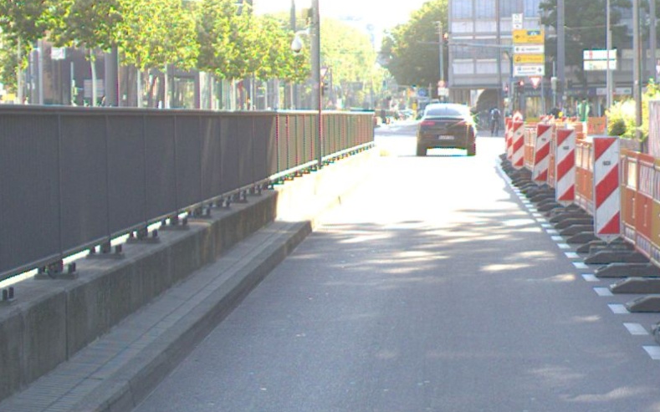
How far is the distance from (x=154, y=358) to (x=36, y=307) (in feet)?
7.23

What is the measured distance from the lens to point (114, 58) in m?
71.0

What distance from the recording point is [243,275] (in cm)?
2428

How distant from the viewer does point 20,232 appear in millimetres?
14635

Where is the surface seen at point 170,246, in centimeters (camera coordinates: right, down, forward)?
(-120, 30, 2162)

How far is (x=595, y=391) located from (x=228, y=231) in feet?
29.0

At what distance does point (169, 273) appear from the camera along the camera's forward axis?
66.0 ft

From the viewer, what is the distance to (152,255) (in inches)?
791

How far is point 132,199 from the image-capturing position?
19.5 meters

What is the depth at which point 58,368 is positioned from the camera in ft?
47.8

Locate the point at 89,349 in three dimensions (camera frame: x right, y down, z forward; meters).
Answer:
(-1.32, 0.78, 15.87)

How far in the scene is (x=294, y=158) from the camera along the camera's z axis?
37341mm

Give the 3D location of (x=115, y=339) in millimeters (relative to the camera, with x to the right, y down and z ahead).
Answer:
(-1260, 780, 16976)

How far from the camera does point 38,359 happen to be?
13913 mm

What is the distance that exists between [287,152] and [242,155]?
289 inches
